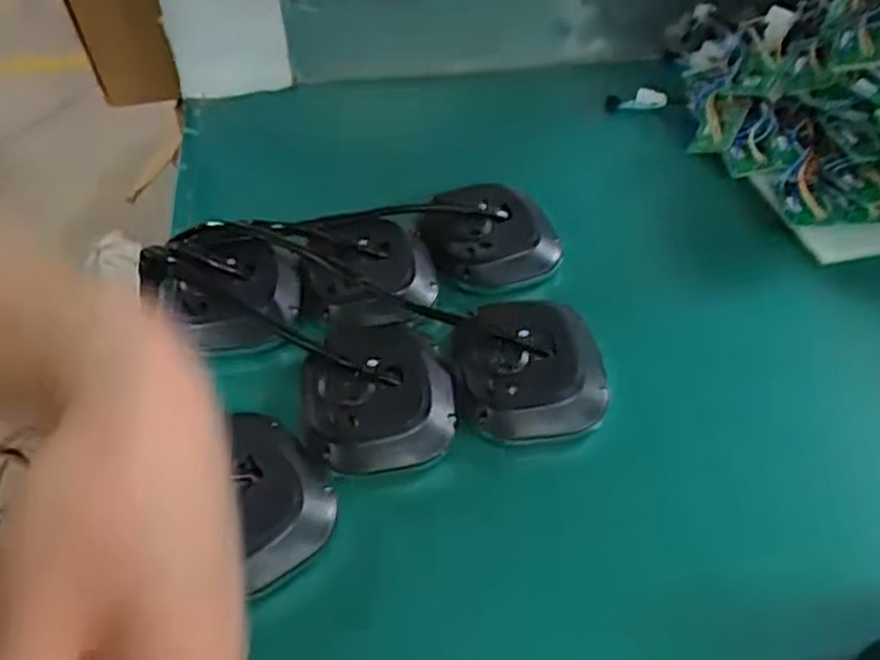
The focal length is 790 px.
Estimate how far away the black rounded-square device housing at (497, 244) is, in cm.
72.9
